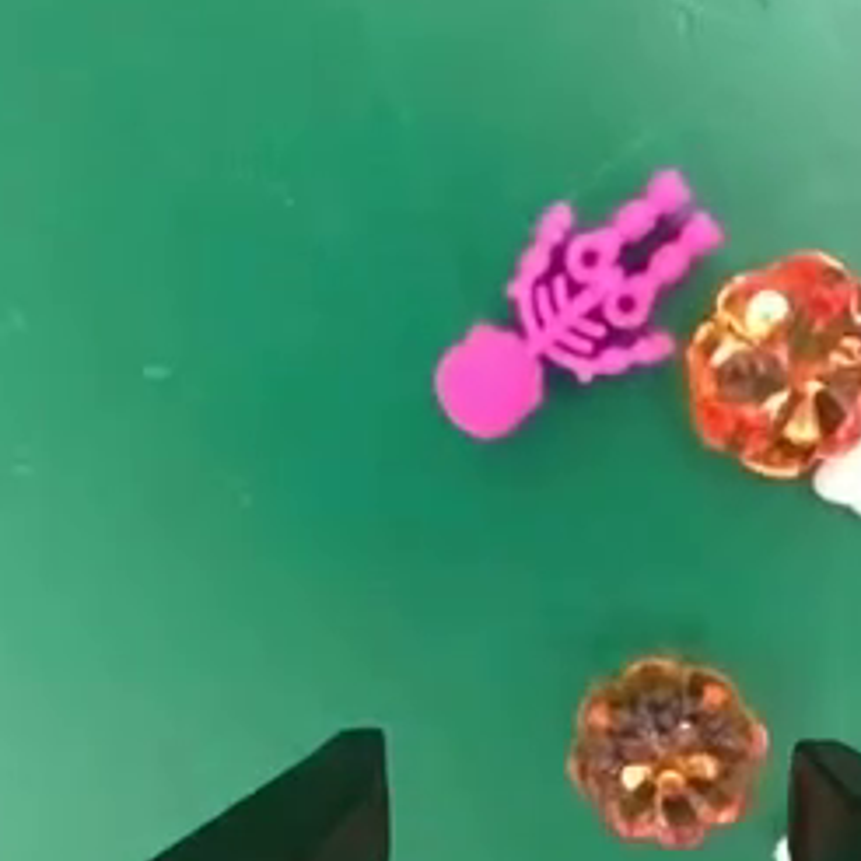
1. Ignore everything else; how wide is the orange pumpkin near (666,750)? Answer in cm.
The orange pumpkin near (666,750): about 2 centimeters.
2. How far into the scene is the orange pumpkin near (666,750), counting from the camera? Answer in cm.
I'd estimate 12 centimeters.
